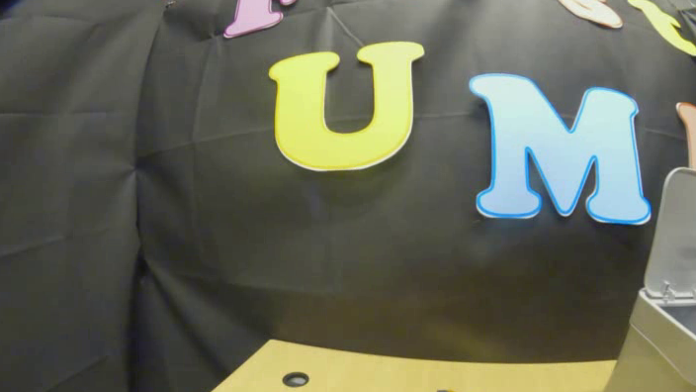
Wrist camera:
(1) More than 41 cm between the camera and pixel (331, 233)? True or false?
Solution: true
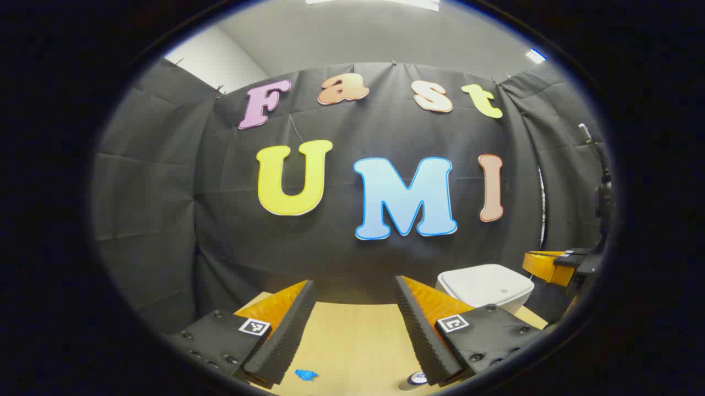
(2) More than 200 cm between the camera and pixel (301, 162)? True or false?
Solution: false
